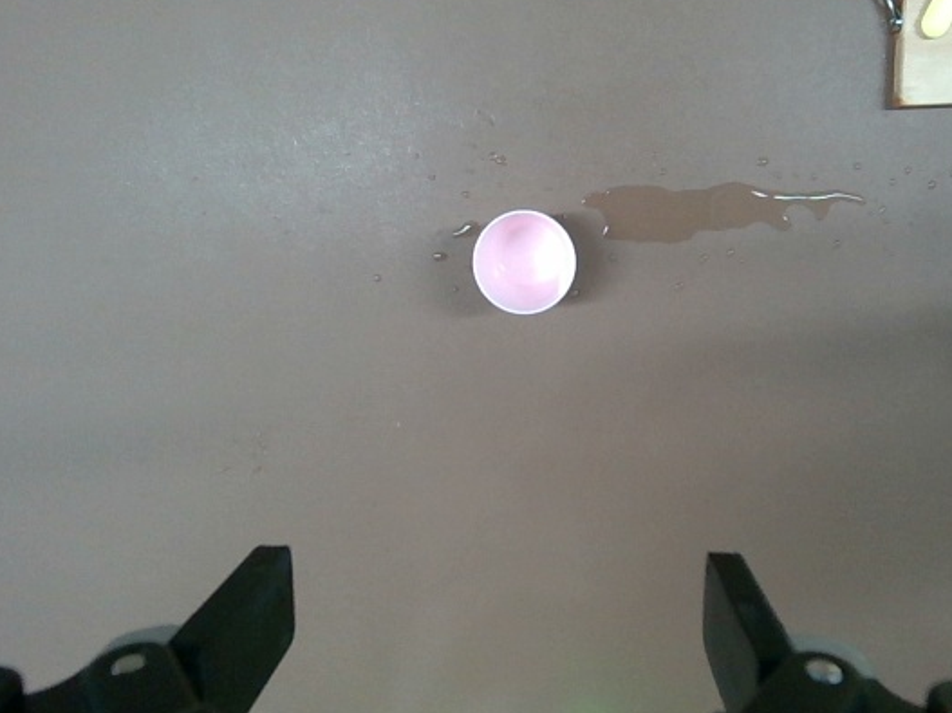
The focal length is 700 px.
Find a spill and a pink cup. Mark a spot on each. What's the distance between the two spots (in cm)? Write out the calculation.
Spill: pixel (640, 212), depth ≈ 59.3 cm
Pink cup: pixel (524, 255), depth ≈ 59.8 cm
Offset across the image ≈ 10.4 cm
Depth offset = 59.8 - 59.3 = 0.5 cm
Straight-line distance = √(offset across the image² + depth offset²) = √(10.4² + 0.5²) = 10.4 cm
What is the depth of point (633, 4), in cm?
56.0
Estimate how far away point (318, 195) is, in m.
0.594
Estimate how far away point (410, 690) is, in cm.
69.0
